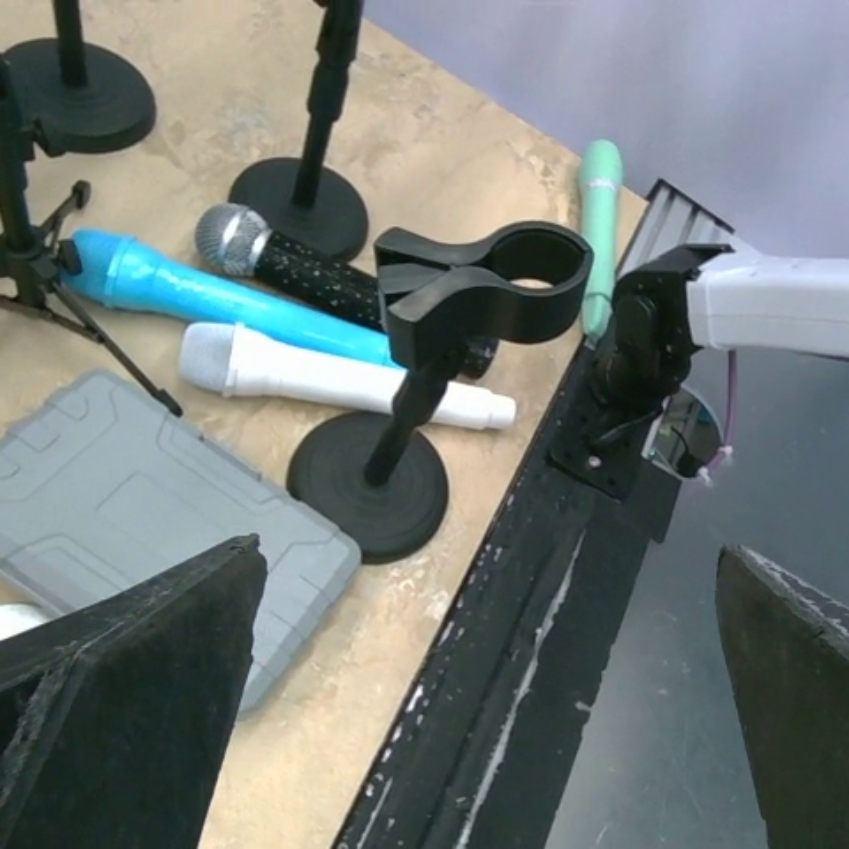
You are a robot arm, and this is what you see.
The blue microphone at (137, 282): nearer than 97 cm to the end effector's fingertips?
Yes

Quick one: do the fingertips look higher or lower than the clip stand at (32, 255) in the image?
Lower

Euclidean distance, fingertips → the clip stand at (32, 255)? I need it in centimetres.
41.5 cm

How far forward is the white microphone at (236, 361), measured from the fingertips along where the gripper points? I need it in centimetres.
27.7 cm

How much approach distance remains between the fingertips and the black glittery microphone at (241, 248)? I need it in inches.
14.3 in

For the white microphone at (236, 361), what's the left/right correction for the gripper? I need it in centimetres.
Left: 18.1 cm

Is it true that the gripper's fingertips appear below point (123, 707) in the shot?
No

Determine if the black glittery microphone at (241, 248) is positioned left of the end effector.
Yes

